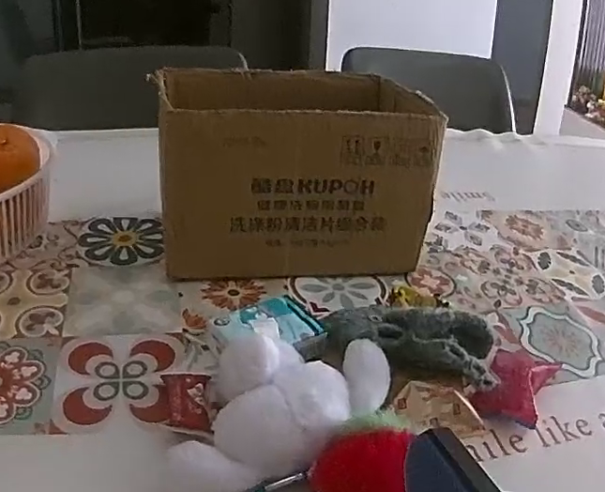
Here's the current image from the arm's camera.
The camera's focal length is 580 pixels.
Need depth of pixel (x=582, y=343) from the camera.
0.47 m
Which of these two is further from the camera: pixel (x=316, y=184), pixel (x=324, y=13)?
pixel (x=324, y=13)
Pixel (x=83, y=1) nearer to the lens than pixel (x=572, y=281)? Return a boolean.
false
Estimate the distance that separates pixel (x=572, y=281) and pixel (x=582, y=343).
0.11 m
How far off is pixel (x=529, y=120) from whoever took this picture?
3.27 m
